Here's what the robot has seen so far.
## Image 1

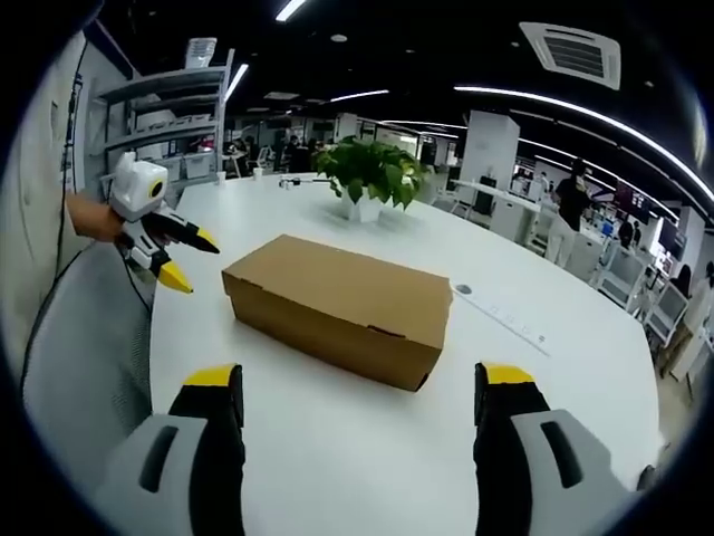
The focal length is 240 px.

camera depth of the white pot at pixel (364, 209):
776 mm
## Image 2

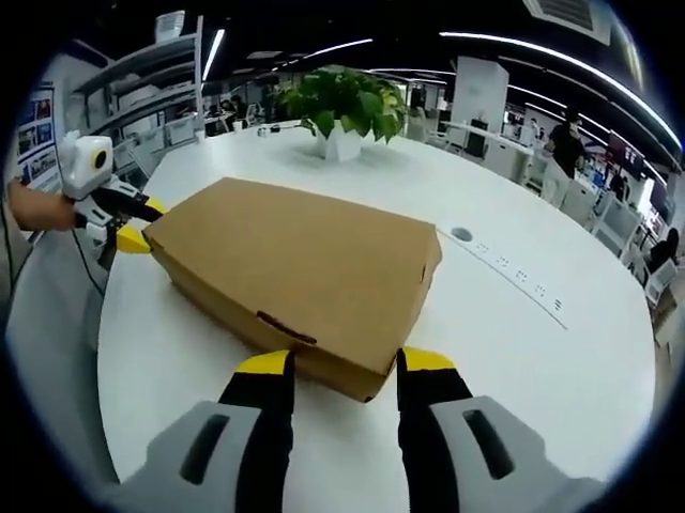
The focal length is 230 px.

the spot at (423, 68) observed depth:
4243 mm
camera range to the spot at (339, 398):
163 mm
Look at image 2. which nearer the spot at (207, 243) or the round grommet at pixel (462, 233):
The spot at (207, 243)
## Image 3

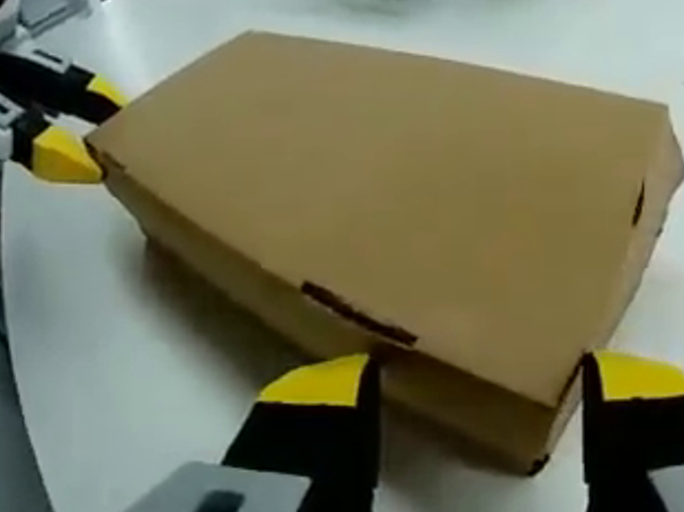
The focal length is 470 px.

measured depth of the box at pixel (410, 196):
158 mm
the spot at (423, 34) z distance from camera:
482 mm
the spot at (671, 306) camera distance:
194 mm
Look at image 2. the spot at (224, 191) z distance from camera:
253 mm
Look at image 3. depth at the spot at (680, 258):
209 mm
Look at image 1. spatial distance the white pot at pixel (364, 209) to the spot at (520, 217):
2637 mm
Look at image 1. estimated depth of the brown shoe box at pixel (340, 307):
255 mm
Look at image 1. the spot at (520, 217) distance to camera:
2416 mm
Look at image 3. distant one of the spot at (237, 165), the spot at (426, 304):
The spot at (237, 165)
